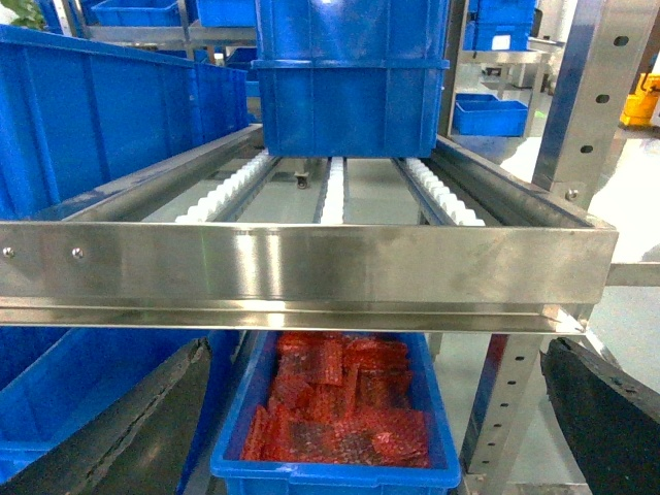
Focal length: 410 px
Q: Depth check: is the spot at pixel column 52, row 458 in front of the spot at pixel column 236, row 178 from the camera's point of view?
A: yes
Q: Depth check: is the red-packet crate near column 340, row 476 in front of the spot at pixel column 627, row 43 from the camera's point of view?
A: no
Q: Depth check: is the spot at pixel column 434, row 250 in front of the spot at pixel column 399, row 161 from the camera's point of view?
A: yes
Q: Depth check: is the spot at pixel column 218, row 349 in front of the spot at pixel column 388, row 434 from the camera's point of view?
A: no
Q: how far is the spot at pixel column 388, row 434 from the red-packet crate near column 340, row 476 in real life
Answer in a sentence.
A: It's about 0.160 m.
